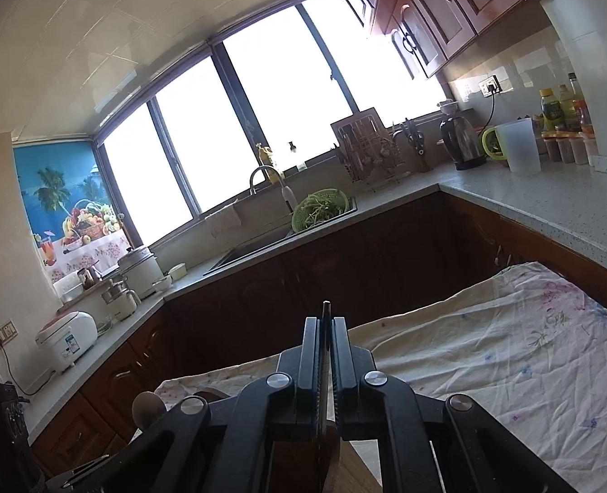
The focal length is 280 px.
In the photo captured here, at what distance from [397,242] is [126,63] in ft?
6.712

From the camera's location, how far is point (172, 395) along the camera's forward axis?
48.0 cm

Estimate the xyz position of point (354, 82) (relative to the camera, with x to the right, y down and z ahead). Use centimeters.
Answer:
(31.6, -107.1, 156.2)

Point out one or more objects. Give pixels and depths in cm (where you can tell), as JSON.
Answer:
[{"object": "holder", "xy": [356, 481], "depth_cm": 12.5}, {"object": "thin handle", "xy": [326, 310]}, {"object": "rice cooker", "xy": [69, 339]}]

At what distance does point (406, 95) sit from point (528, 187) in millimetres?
1299

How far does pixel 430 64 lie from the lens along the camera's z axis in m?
1.018

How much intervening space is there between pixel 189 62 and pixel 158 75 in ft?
0.951

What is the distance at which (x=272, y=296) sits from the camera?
1.230m

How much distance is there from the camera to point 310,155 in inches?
67.57

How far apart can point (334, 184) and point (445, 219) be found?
72.1 cm

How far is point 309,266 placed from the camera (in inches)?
45.68

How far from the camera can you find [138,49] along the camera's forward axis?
4.062 feet

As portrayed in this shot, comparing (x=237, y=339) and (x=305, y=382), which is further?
(x=237, y=339)

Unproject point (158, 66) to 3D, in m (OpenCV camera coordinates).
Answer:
(-1.143, -1.382, 1.600)

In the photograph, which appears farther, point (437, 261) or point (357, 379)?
point (437, 261)

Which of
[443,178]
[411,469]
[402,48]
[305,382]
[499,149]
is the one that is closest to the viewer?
[411,469]

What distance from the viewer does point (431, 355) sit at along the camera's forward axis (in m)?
0.314

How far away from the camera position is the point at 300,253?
3.771 ft
